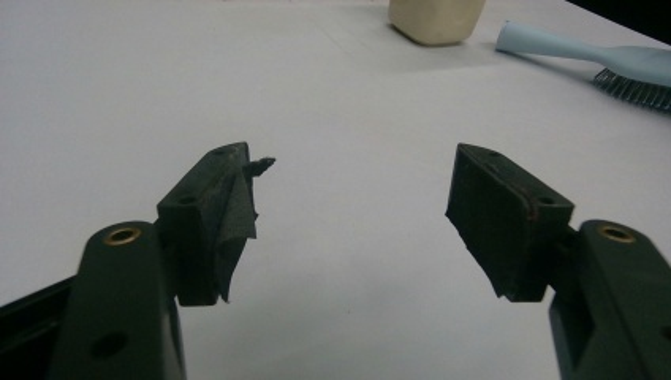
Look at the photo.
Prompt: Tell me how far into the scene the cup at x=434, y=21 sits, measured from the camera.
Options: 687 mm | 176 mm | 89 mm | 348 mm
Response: 348 mm

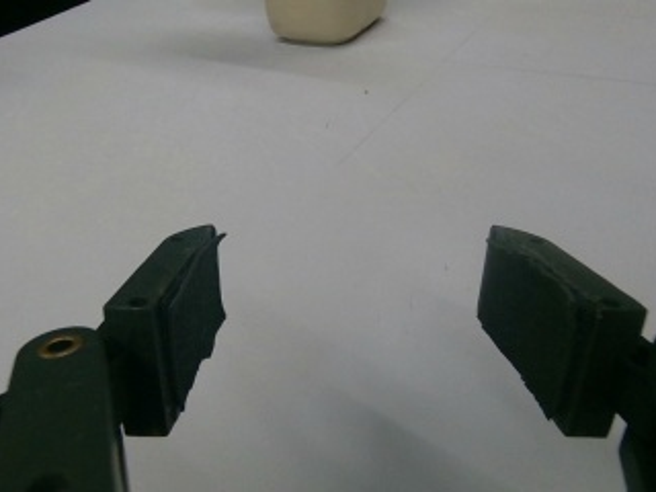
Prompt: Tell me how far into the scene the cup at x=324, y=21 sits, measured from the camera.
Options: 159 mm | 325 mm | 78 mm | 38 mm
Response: 325 mm

